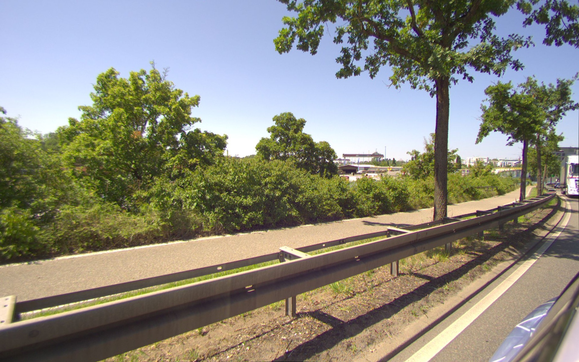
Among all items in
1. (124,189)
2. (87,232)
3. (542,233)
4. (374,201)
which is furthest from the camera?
(374,201)

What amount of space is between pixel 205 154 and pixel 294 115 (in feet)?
34.0

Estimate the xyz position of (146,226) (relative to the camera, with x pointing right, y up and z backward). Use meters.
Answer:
(-2.58, -0.86, -5.53)

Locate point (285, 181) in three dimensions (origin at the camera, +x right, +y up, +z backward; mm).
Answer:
(-15, -93, -7923)

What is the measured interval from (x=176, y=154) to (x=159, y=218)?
3160mm

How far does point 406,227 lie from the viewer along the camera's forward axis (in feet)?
26.1

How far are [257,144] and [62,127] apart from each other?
8.88 meters

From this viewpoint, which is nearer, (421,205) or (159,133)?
(159,133)

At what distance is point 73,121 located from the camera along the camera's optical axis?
8.07 meters

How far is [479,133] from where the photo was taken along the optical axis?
1498 centimetres

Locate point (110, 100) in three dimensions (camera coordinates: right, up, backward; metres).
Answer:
(-4.35, 1.84, -7.44)

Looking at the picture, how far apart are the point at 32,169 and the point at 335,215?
712 centimetres

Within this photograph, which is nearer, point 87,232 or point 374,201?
point 87,232

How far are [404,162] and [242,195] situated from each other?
20.9m

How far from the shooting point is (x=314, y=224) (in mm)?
7777

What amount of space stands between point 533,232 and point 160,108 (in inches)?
398

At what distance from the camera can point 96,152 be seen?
6975 millimetres

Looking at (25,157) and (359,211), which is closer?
(25,157)

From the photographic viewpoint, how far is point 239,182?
7602mm

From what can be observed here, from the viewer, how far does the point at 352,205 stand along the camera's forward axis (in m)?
9.68

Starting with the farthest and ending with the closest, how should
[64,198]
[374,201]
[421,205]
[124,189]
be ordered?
[421,205], [374,201], [124,189], [64,198]

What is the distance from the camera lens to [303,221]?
7.98 meters

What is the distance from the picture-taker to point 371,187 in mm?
10757
